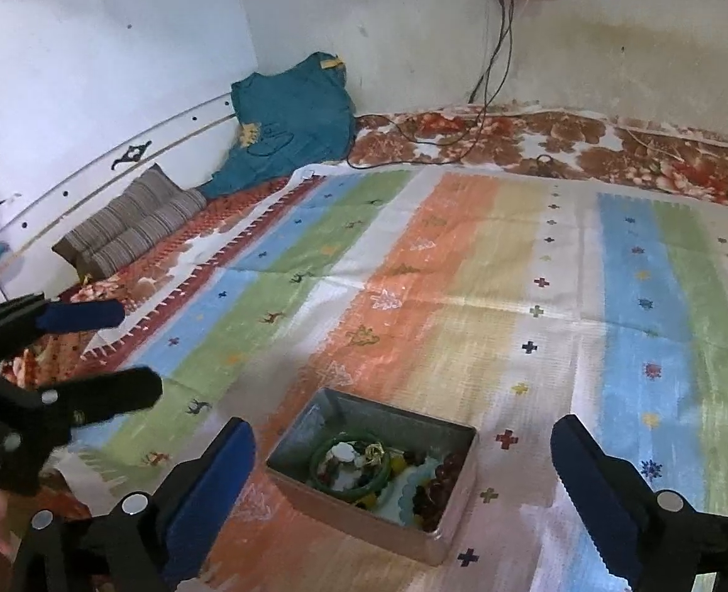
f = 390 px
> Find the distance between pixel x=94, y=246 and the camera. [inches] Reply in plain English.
Pixel x=94, y=246 lies at roughly 30.3in from the camera.
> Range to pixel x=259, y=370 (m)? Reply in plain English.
The distance from the camera to pixel x=259, y=370 is 0.438m.
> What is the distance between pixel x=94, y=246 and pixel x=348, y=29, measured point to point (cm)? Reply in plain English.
The estimated distance from pixel x=348, y=29 to pixel x=94, y=246 is 96.8cm.
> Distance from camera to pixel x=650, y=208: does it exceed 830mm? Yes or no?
No.
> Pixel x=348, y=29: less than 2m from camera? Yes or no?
Yes.
